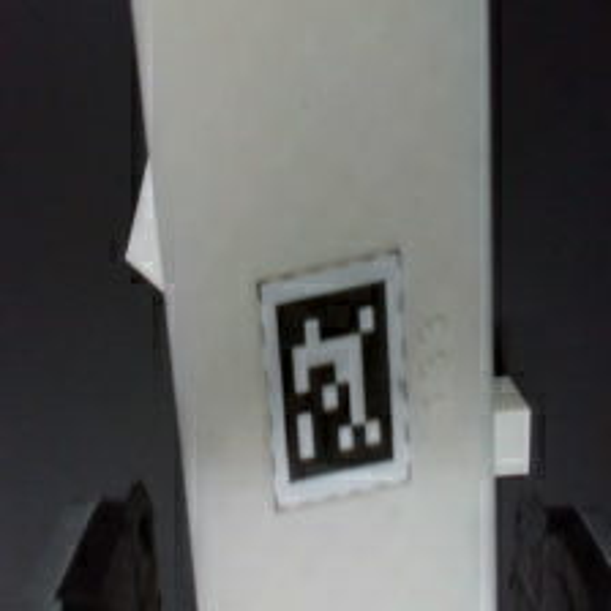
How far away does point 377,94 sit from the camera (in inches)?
2.83

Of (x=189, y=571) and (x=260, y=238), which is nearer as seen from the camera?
(x=260, y=238)

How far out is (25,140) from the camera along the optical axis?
0.247 meters

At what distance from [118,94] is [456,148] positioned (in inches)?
8.64

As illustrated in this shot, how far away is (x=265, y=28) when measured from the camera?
0.233 feet

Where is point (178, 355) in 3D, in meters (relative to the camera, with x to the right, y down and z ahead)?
(-0.024, 0.006, 0.078)

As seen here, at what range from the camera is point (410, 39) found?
71 millimetres

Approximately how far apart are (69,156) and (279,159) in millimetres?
221

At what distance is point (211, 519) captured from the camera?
82 millimetres

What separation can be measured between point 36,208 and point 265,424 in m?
0.234

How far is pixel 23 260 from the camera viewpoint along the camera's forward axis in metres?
0.257

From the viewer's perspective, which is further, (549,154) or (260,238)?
(549,154)

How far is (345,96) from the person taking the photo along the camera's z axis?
0.072 m

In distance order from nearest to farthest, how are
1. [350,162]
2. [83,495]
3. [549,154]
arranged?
1. [350,162]
2. [549,154]
3. [83,495]

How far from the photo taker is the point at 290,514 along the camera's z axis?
81 millimetres

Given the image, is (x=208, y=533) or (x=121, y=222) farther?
(x=121, y=222)

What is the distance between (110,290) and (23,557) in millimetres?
125

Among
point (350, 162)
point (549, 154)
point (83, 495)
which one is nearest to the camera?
point (350, 162)

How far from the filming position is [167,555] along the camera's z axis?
0.278 metres

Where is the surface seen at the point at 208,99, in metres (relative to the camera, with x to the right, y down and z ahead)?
(-0.017, -0.019, 0.073)

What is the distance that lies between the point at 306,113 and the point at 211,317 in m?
0.026

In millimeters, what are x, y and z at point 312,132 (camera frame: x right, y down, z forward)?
(0, -16, 73)

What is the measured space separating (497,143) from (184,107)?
0.669 ft
